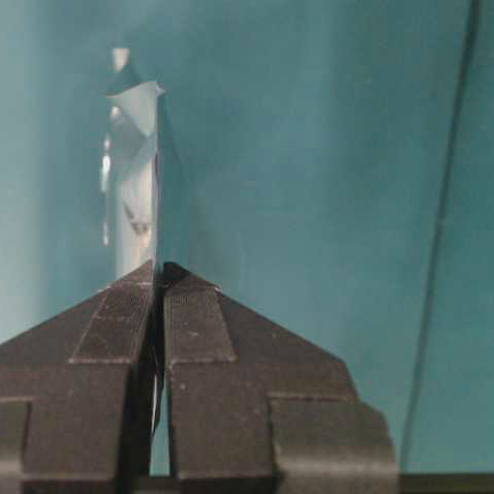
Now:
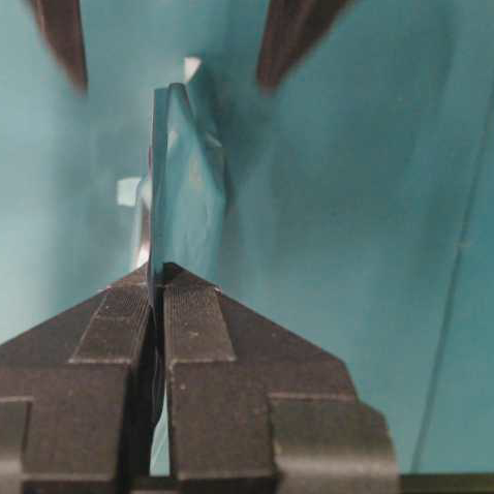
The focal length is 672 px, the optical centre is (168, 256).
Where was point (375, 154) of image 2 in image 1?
[349, 137]
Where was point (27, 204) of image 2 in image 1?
[14, 195]
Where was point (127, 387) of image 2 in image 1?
on the gripper
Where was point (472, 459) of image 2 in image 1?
[460, 435]
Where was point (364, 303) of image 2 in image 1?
[345, 283]
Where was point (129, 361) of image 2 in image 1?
on the gripper
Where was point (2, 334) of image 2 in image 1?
out of view
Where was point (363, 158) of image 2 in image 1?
[337, 141]
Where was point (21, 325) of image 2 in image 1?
[12, 313]
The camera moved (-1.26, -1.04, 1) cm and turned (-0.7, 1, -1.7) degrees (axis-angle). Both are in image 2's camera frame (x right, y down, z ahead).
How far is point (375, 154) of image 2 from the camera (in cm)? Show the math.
Same point in image 1: (349, 137)
Lens distortion: small
Corrected for the turn = (349, 137) rotated by (0.7, -1, 1.7) degrees = (340, 134)
Parallax in x = 340 - 375 = -35 px
Pixels from centre = 340 - 168 = 172 px
Depth = (focal length × move right - pixels from centre × move ahead) / parallax = (672 × (-1.26) - 172 × 1) / (-35) = (-846.72 - 172) / (-35) = -1018.72 / (-35) = 29.1 cm
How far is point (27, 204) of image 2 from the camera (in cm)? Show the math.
Same point in image 1: (14, 195)
Lens distortion: small
Corrected for the turn = (14, 195) rotated by (0.7, -1, 1.7) degrees = (3, 182)
Parallax in x = 3 - 27 = -24 px
Pixels from centre = 3 - 168 = -165 px
Depth = (focal length × move right - pixels from centre × move ahead) / parallax = (672 × (-1.26) - (-165) × 1) / (-24) = (-846.72 - (-165)) / (-24) = -681.72 / (-24) = 28.4 cm
